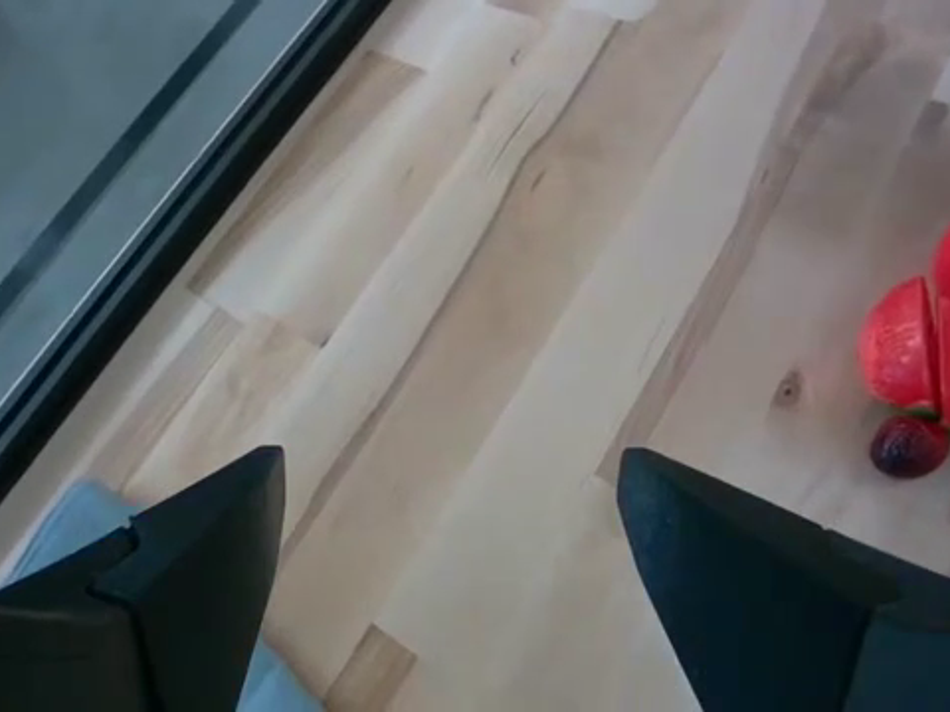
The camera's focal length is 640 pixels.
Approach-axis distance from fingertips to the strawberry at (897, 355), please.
The forward offset of the strawberry at (897, 355) from the gripper's fingertips along the gripper's pointing direction is 4.3 inches.
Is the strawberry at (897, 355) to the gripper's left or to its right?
The strawberry at (897, 355) is positioned to the gripper's right.
